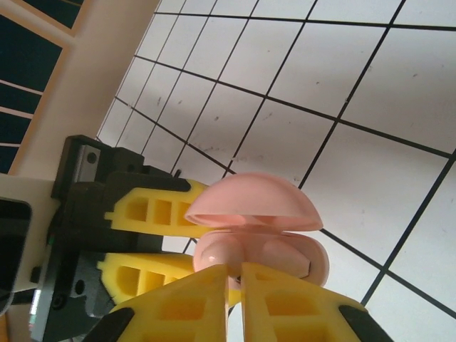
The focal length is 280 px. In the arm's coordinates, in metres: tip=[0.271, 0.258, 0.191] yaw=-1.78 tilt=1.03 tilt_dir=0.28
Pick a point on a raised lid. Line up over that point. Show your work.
Raised lid: pixel (253, 203)
Spot straight below the gripper: (372, 283)
Offset right in the image ≈ 0.013 m (as if seen from straight overhead; perspective puts the point's pixel left of the landing spot)
Offset up in the image ≈ 0.022 m
Image right, in the arm's axes = (cos(yaw), sin(yaw)) = (cos(-1.78), sin(-1.78)) = (-0.208, -0.978)
Image up, in the arm's axes = (-sin(yaw), cos(yaw)) = (0.978, -0.208)
Move = offset right × image right + offset up × image up = 0.013 × (-0.208, -0.978) + 0.022 × (0.978, -0.208) = (0.019, -0.017) m
Goal = tip + move = (0.271, 0.258) + (0.019, -0.017) = (0.290, 0.241) m
Length of the move = √(0.019² + (-0.017)²) = 0.025 m
Lined up already (within 0.02 m)? 0.025 ≥ 0.02, so no
